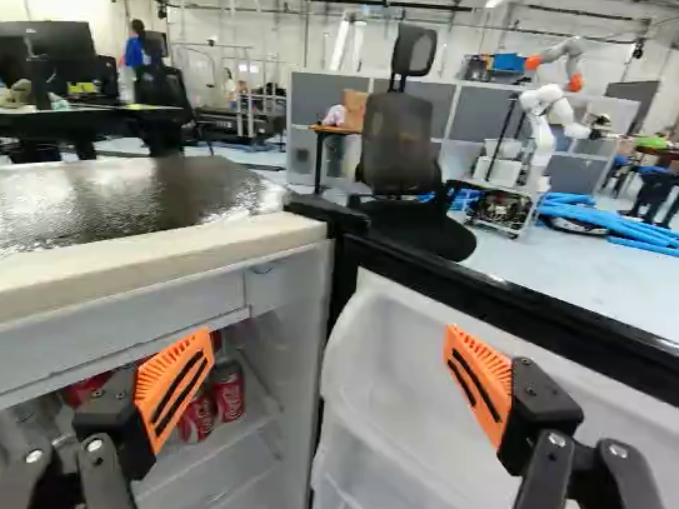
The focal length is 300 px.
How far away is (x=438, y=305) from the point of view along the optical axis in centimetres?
26.0

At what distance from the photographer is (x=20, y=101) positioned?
4.454 ft

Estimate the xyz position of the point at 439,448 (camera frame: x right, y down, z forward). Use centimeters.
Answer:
(9.2, 18.0, 27.1)

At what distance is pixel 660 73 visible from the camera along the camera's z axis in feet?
18.741

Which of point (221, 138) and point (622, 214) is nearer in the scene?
point (622, 214)

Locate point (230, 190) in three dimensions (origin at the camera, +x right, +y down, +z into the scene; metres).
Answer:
(-0.137, -0.080, 0.374)

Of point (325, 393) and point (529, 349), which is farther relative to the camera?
point (325, 393)

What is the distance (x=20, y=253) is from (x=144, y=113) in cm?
205.3

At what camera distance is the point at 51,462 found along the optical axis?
0.302ft

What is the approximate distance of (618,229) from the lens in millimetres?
2882

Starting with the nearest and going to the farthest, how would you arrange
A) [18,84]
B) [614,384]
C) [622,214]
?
[614,384]
[18,84]
[622,214]

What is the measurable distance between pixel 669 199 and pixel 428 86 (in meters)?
2.744

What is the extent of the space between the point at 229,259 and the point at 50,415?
0.459 metres

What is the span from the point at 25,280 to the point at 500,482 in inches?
14.80

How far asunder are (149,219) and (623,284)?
2862mm

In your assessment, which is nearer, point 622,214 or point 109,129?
point 109,129

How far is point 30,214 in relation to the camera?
0.253 metres

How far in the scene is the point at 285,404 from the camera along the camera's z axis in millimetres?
522

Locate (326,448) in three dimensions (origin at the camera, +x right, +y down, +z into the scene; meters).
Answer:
(-0.015, 0.228, 0.340)

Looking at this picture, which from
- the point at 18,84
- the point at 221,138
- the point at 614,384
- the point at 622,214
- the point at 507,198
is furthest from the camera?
the point at 221,138

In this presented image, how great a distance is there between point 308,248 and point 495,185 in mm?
2866

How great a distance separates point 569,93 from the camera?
9.117 feet

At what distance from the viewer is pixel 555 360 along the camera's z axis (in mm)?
219
